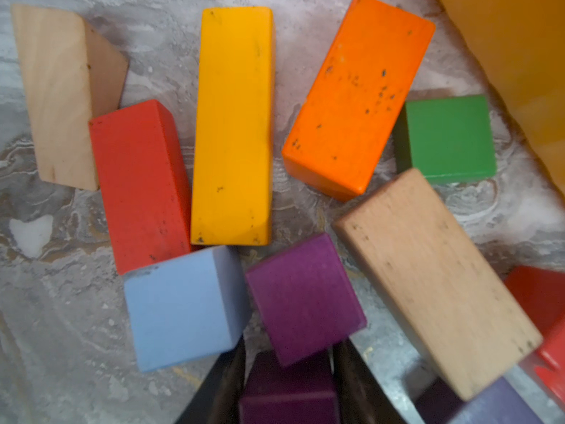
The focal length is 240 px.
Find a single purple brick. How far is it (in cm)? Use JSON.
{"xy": [288, 402], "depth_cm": 6.9}
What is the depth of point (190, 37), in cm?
11.5
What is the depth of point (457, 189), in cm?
10.2
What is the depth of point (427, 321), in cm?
7.1
